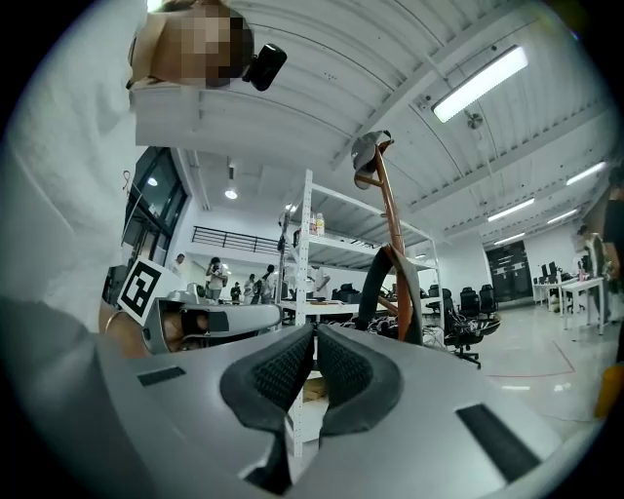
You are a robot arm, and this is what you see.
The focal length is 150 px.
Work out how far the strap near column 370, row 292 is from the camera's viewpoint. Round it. It's roughly 0.3m from the lens.
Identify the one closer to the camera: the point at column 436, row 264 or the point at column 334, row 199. The point at column 334, row 199 is closer to the camera.
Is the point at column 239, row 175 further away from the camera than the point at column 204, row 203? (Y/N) N
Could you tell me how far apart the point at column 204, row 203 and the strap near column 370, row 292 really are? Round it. That's roughly 7.6m.
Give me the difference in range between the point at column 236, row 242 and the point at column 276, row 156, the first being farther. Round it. By about 4.3m.
